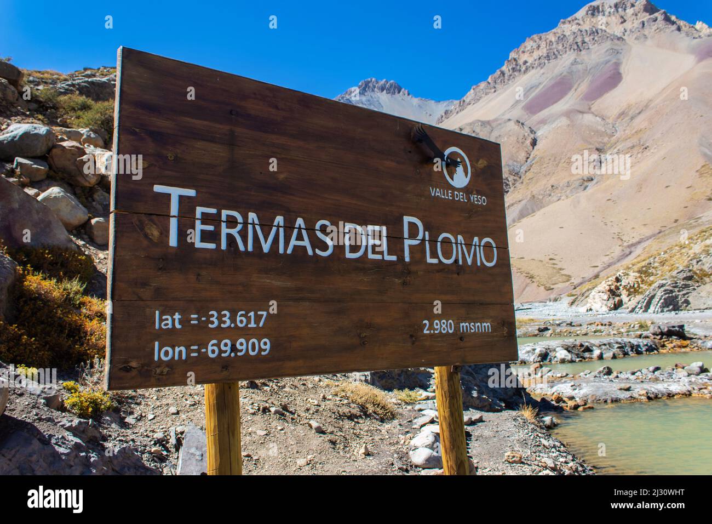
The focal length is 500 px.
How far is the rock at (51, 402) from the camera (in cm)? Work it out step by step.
Opposite edges: (44, 404), (62, 399)
Actual size: about 19.8 cm
Size in pixels = sqrt((62 - 44)^2 + (404 - 399)^2) = 19 px
Distance = focal length * actual size / size in pixels = 500 * 19.8 / 19 = 521.1 cm
